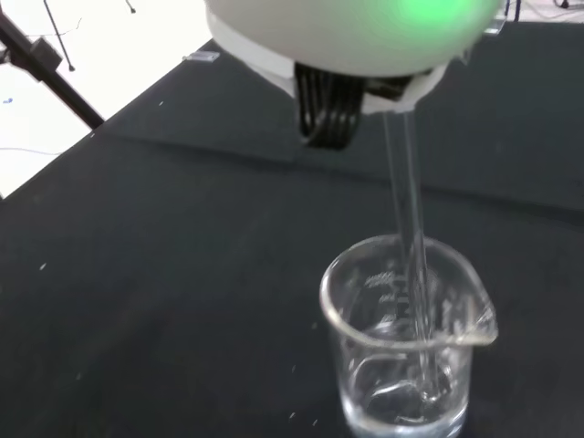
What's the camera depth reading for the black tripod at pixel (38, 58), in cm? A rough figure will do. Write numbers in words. Fifty-six centimetres
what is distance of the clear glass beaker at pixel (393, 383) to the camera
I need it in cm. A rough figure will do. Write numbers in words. Twenty-nine centimetres
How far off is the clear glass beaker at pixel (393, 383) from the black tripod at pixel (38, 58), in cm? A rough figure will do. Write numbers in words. Forty-eight centimetres
